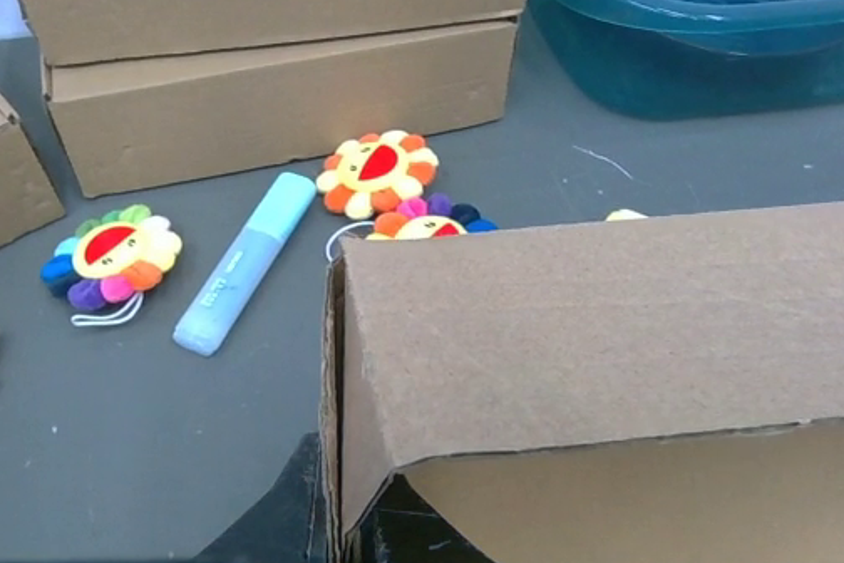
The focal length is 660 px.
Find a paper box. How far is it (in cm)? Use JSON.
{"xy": [169, 119], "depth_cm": 35.4}
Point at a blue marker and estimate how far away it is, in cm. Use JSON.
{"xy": [213, 312], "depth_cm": 31.9}
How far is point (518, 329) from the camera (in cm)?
10.2
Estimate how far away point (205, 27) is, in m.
0.34
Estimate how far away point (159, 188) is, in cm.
38.3
